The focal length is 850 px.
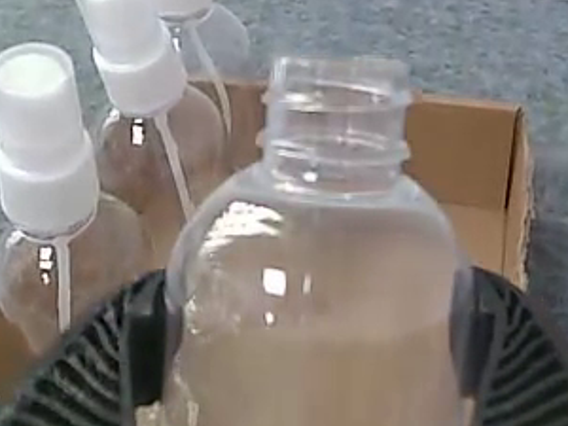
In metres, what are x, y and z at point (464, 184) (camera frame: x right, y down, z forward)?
(0.074, -0.011, 0.345)

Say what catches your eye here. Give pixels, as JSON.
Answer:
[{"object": "open bottle", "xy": [313, 231]}]

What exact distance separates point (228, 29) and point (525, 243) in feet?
0.404

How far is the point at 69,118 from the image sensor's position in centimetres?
19.7

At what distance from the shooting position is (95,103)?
423 millimetres

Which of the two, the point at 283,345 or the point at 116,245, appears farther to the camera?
the point at 116,245

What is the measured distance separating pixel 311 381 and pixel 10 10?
16.54 inches

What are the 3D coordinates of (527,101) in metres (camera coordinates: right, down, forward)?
(0.117, -0.053, 0.400)

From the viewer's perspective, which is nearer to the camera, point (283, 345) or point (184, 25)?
point (283, 345)

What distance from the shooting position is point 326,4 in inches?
18.58

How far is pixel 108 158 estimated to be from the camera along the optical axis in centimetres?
26.4

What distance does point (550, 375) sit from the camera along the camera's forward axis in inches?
4.03

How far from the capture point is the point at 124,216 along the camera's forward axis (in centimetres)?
23.5

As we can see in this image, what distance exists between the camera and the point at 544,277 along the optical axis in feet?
1.076

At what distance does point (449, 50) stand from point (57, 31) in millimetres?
213

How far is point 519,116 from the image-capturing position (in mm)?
314

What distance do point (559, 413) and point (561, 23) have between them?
0.388 metres

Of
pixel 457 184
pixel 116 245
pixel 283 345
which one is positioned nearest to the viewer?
pixel 283 345
